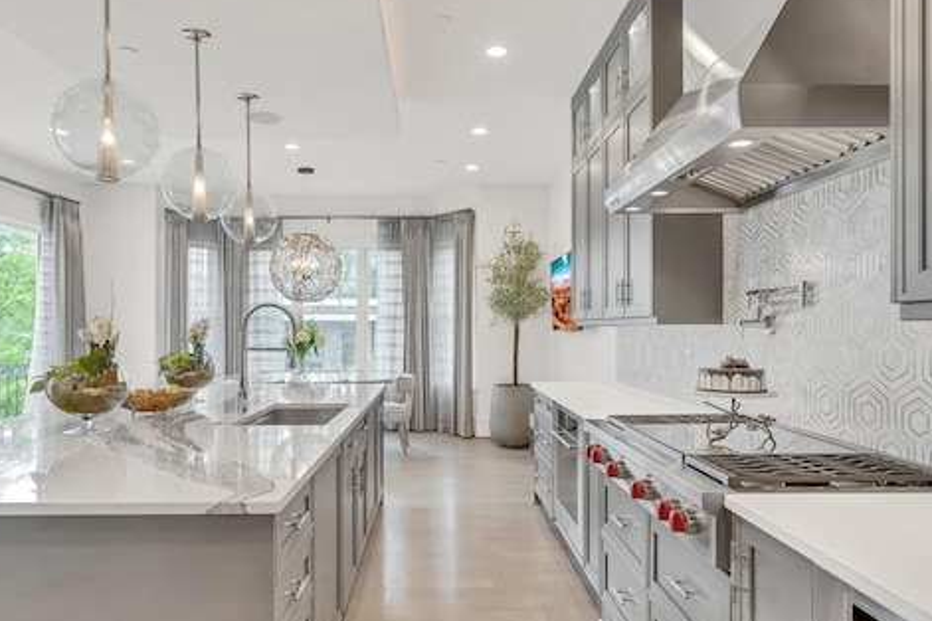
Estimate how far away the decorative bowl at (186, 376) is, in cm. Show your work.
Endpoints: (168, 384), (211, 360)
Real size ≈ 23.7 cm
Apparent size = √((211 − 168)² + (384 − 360)²) = 49 px
Focal length ≈ 650 px
Depth = focal length × real size ÷ apparent size = 650 × 23.7 ÷ 49 = 314.4 cm
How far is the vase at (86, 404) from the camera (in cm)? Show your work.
Endpoints: (45, 392), (127, 392)
Real size ≈ 27.9 cm
Apparent size = 127 − 45 = 82 px
Depth = focal length × real size ÷ apparent size = 650 × 27.9 ÷ 82 = 221.2 cm
